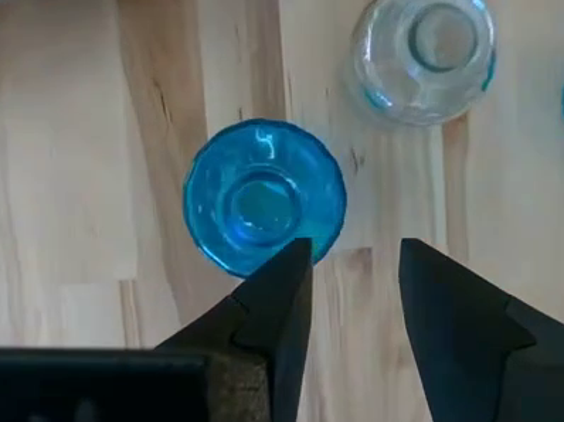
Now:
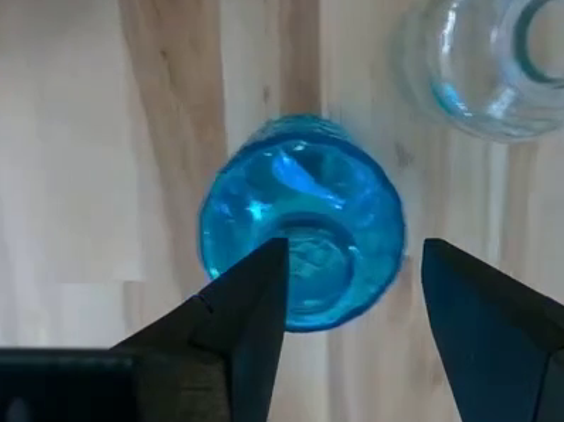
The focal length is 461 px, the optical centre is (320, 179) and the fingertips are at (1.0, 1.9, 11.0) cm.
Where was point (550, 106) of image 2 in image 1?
[445, 88]
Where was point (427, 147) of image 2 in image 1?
[376, 153]
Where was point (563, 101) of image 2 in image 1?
[452, 82]
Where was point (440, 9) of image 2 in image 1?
[361, 29]
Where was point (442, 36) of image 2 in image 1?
[364, 48]
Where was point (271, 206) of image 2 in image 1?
[238, 180]
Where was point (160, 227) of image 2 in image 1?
[154, 230]
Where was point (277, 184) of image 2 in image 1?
[242, 160]
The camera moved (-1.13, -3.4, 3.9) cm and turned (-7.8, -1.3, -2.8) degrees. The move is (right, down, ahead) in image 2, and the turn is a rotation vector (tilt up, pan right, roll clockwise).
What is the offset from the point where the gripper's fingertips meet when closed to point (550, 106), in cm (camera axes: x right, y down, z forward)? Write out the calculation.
In image 1: (445, 88)
Lens distortion: small
Without the rotation = (445, 88) rotated by (7.8, 1.3, 2.8) degrees = (467, 27)
Parallax in x = 467 - 550 = -83 px
Pixels from centre = 467 - 320 = 147 px
Depth = (focal length × move right - pixels from centre × move ahead) / parallax = (461 × (-1.13) - 147 × 3.9) / (-83) = (-520.93 - 573.3) / (-83) = -1094.23 / (-83) = 13.2 cm
Right of the camera = (x - centre x) × depth / focal length = (550 - 320) × 13.2 / 461 = 6.6 cm
Down from the camera = (y - centre y) × depth / focal length = (106 - 179) × 13.2 / 461 = -2.1 cm
From the fingertips = (right, down, depth) - fingertips = (6.6, -2.1, 13.2) - (1.0, 1.9, 11.0) = (5.6, -4.0, 2.2) cm
Between the fingers? no
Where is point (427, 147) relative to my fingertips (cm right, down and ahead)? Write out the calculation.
In image 1: (376, 153)
Lens distortion: small
Without the rotation = (376, 153) rotated by (7.8, 1.3, 2.8) degrees = (390, 92)
Parallax in y = 92 - 147 = -55 px
Pixels from centre = 92 - 179 = -87 px
Depth = (focal length × move down - pixels from centre × move ahead) / parallax = (461 × (-3.4) - (-87) × 3.9) / (-55) = (-1567.4 - (-339.3)) / (-55) = -1228.1 / (-55) = 22.3 cm
Right of the camera = (x - centre x) × depth / focal length = (427 - 320) × 22.3 / 461 = 5.2 cm
Down from the camera = (y - centre y) × depth / focal length = (147 - 179) × 22.3 / 461 = -1.5 cm
From the fingertips = (right, down, depth) - fingertips = (5.2, -1.5, 22.3) - (1.0, 1.9, 11.0) = (4.2, -3.4, 11.3) cm
Between the fingers? no
